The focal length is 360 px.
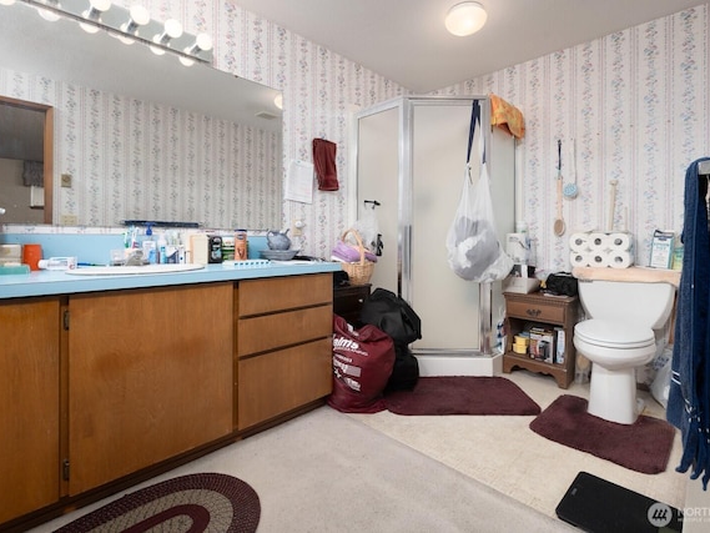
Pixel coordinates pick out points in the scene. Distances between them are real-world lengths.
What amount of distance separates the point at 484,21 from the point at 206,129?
6.21ft

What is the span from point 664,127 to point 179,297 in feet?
10.2

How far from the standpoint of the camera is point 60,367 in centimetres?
128

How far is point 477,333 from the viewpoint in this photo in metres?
2.72

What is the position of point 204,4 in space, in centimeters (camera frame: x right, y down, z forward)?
(-88, -153, 215)

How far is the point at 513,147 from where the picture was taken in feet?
9.89

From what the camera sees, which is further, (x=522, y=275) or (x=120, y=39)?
(x=522, y=275)

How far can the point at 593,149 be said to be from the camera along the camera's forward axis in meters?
2.65

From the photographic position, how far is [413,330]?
231cm

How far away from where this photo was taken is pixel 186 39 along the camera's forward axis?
2.08 meters

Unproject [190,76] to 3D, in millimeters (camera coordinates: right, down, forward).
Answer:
(-949, -1096, 2130)

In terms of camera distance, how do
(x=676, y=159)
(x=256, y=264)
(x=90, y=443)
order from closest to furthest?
1. (x=90, y=443)
2. (x=256, y=264)
3. (x=676, y=159)

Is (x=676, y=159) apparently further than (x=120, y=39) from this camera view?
Yes

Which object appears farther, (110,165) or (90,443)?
(110,165)

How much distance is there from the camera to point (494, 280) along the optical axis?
8.05ft

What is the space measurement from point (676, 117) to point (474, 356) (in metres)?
2.07

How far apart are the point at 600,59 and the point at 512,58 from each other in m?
0.63

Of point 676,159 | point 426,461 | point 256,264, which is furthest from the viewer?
point 676,159

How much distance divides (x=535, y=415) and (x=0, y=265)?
2645mm

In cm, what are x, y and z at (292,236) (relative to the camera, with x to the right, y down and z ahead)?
(-45, -21, 263)

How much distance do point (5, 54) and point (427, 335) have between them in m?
2.75

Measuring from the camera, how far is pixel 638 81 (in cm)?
246

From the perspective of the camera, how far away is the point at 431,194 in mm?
2741
